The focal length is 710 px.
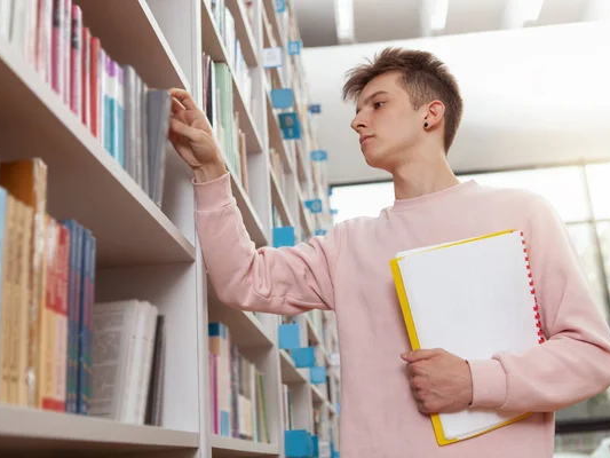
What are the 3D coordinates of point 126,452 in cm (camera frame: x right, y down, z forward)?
(-30, 38, 120)

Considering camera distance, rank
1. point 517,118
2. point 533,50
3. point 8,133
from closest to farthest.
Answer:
point 8,133 < point 533,50 < point 517,118

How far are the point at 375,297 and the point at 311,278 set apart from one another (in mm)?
186

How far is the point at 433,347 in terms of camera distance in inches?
49.5

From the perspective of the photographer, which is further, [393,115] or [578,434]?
[578,434]

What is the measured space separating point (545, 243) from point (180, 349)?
700 mm

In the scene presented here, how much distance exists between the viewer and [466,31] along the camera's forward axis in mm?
5787

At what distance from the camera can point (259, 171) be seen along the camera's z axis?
8.05 feet

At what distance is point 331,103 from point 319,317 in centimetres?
211

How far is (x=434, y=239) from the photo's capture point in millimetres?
1387

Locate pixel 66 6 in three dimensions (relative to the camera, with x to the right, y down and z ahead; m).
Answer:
(-0.31, -0.29, 0.94)

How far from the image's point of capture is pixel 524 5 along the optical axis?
512cm

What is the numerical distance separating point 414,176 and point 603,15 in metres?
4.54

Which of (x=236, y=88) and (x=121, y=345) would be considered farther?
(x=236, y=88)

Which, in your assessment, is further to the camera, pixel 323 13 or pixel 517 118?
pixel 517 118

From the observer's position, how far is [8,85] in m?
0.72

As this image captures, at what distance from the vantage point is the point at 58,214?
3.80 feet

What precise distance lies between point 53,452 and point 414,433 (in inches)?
23.3

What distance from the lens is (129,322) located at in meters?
1.12

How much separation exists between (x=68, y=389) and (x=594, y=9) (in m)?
5.50

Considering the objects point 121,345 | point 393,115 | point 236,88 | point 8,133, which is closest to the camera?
point 8,133

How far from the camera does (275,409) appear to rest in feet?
7.43

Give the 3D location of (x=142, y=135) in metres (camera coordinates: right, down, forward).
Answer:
(-0.27, -0.16, 1.18)
